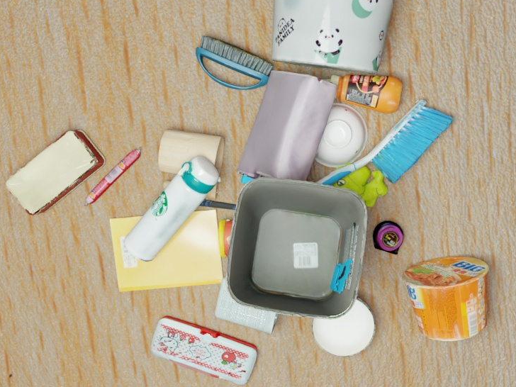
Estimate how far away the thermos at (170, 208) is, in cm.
115.6
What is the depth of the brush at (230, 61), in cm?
117.3
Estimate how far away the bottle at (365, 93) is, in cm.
116.9
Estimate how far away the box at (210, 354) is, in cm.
124.9
